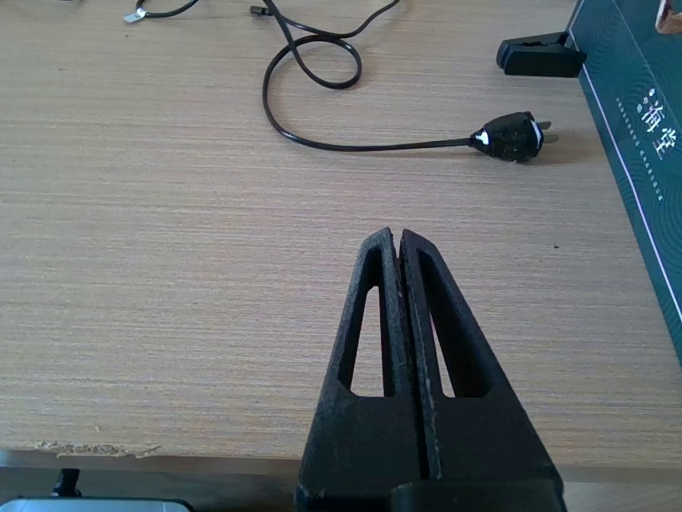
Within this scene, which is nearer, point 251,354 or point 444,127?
point 251,354

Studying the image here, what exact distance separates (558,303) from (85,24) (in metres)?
0.413

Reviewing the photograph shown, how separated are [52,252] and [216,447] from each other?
150mm

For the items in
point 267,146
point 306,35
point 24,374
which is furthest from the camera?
point 306,35

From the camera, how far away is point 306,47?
0.389 metres

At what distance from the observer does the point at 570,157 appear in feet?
1.074

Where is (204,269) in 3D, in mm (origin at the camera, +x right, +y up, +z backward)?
(-76, -8, -276)

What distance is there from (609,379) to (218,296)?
0.680ft

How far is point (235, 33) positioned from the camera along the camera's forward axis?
398 millimetres

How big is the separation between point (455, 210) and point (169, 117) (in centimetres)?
20.4

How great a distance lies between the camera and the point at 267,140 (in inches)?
13.14

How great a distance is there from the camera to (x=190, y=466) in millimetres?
228

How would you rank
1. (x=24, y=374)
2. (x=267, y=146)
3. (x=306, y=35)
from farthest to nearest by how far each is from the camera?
1. (x=306, y=35)
2. (x=267, y=146)
3. (x=24, y=374)

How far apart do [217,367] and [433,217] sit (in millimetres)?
152

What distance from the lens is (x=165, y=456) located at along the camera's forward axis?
0.731ft

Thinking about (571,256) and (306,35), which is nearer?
(571,256)

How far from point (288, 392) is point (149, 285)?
0.098m

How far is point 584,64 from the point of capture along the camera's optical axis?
1.191 feet

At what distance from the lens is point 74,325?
0.258 meters

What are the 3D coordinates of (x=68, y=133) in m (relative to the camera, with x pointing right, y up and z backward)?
(-0.182, 0.082, -0.336)

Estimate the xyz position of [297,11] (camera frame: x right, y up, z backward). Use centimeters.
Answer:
(-3.6, 20.3, -41.4)

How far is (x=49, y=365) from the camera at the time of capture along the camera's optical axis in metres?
0.245

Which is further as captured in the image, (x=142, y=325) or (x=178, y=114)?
(x=178, y=114)
